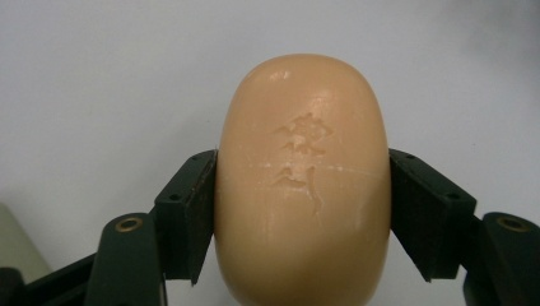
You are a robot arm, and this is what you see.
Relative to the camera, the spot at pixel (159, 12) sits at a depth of 22.0 centimeters.
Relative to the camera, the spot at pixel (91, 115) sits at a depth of 18.3 centimeters.
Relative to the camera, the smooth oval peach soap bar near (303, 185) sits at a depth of 7.4 centimeters.
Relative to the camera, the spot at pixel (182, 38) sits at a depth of 20.9 centimeters.
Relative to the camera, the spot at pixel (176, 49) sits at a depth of 20.5 centimeters.
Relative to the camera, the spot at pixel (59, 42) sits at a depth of 20.9 centimeters.
